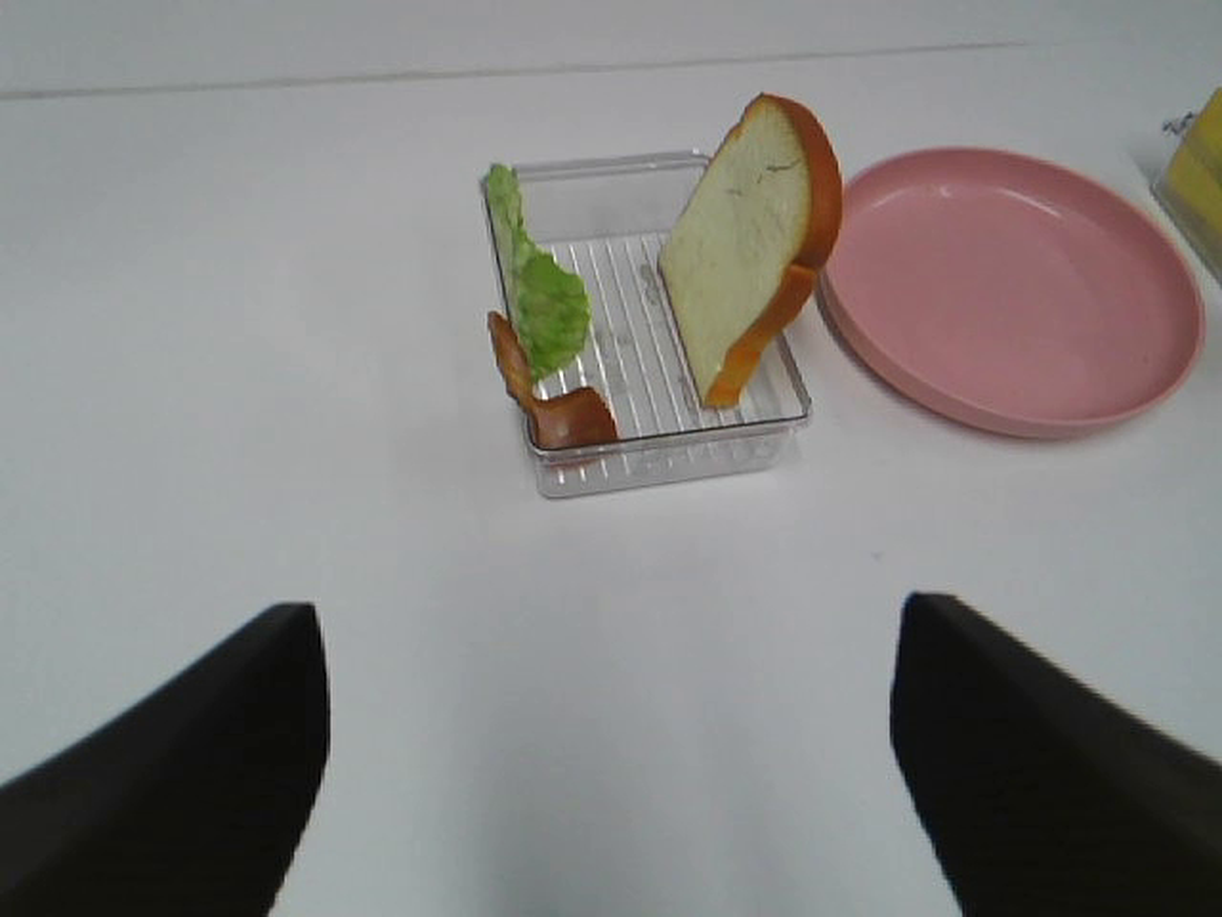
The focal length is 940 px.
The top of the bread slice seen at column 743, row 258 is 134 mm above the work surface.
